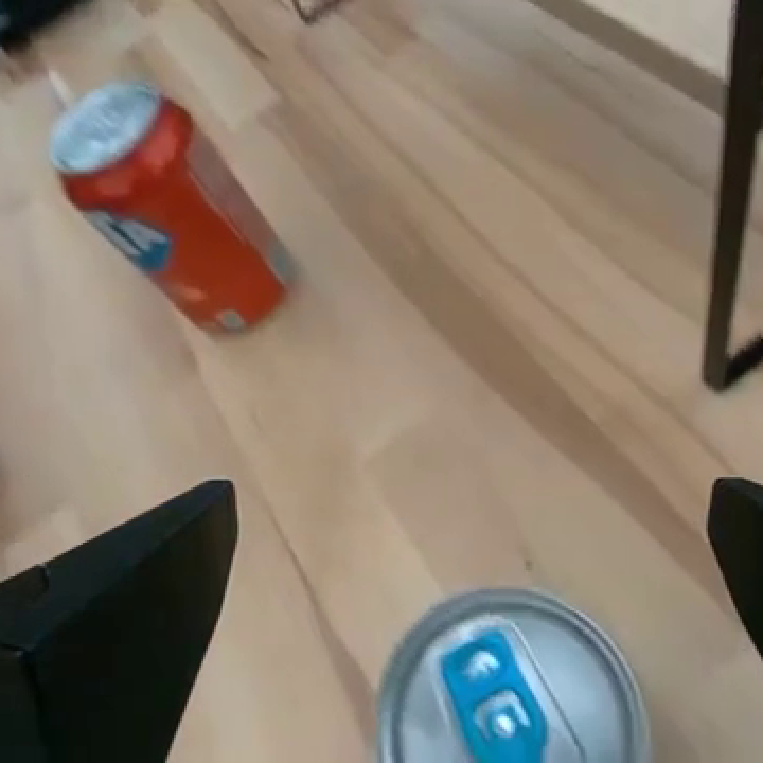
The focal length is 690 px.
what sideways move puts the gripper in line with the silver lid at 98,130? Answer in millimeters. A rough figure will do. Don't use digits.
left one hundred forty-three millimetres
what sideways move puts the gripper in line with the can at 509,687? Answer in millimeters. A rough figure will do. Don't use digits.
right seven millimetres
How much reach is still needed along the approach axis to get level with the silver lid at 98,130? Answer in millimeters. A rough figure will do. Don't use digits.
two hundred seven millimetres
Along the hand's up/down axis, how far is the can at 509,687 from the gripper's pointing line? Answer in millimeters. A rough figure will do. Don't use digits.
down forty-one millimetres
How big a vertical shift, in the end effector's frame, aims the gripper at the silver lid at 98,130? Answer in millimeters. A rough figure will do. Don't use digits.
up fifty-six millimetres
